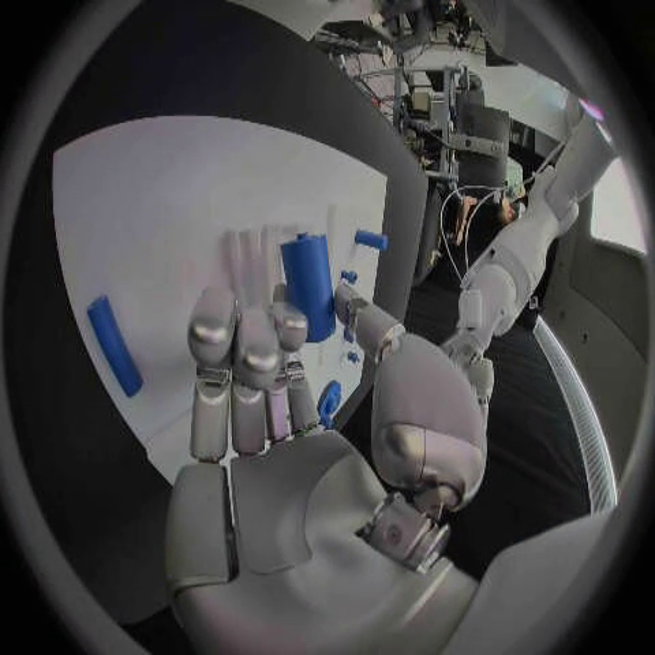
Prompt: how far is pixel (423, 160) from pixel (250, 182) in real life
(Unit: centimeters) Number only.
Response: 160

Prompt: Need the closer of pixel (423, 160) and pixel (198, 239) to the camera.
Response: pixel (198, 239)

Prompt: I'm wondering how far pixel (163, 371) is from pixel (198, 239). (Unit: centimeters) Number only.
Response: 8

Prompt: For this image, determine the depth of pixel (250, 182). (Unit: centimeters) Number only.
Response: 11

Prompt: What distance separates pixel (382, 283) from the camera? (Unit: centimeters) Number only.
Response: 39

Prompt: What's the camera depth reading for pixel (163, 371)? (Unit: centimeters) Number only.
Response: 10

Prompt: How far off is pixel (217, 160) from whoever took this picture? (Unit: centimeters) Number only.
Response: 9

